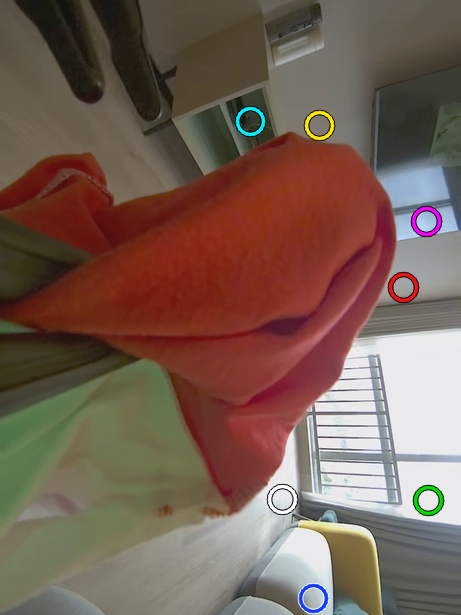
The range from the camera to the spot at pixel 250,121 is 4.7 feet.
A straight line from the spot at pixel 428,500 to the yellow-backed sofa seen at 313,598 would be 7.3 feet long.
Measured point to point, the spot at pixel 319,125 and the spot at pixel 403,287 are 6.8 feet apart.
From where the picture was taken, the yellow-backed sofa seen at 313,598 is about 4.6 feet away.
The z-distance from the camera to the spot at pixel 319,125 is 5.2 feet.
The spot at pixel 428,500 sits 9.6 feet from the camera.
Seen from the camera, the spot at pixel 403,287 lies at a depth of 10.1 feet.
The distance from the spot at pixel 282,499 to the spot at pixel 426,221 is 7.5 feet.
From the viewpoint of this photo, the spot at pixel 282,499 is 8.0 feet away.
